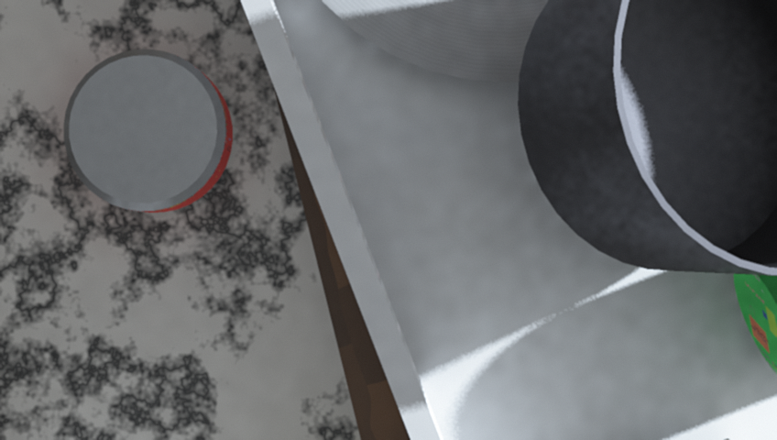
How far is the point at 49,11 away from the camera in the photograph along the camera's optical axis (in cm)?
62.2

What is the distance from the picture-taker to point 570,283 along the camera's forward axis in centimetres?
61.5

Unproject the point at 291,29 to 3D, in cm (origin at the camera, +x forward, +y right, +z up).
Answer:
(61.8, -5.3, 10.4)

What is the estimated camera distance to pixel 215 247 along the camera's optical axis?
0.62m

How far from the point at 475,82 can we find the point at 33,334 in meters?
0.28

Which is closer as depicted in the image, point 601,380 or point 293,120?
point 293,120

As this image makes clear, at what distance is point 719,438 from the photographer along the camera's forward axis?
2.012 feet

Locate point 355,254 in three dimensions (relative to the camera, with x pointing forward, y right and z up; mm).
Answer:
(543, -16, -17)

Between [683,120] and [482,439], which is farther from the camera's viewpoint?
[482,439]

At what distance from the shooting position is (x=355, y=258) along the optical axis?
1.783 ft

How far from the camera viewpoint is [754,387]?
61.4cm

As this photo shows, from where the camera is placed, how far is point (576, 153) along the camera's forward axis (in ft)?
1.63

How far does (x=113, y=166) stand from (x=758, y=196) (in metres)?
0.33

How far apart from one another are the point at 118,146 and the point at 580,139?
243 millimetres

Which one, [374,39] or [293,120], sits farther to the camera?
[374,39]

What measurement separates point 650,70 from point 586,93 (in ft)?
0.33

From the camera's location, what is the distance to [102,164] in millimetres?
585
